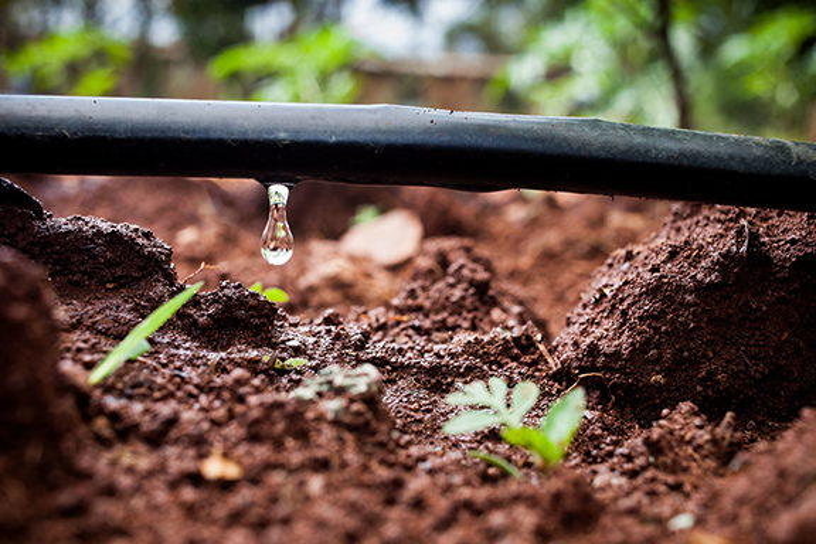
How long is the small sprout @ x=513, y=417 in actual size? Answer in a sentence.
Along its longest axis, the small sprout @ x=513, y=417 measures 2.3 cm.
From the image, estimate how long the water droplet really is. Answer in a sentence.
Based on the photo, the length of the water droplet is estimated at 1.8 cm.
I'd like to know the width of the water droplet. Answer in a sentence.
The estimated width of the water droplet is 0.6 cm.
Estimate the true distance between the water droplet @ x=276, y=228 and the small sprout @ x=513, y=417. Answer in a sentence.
The Euclidean distance from the water droplet @ x=276, y=228 to the small sprout @ x=513, y=417 measures 6.7 cm.
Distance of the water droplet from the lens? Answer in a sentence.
From the lens, the water droplet is about 14.8 cm away.
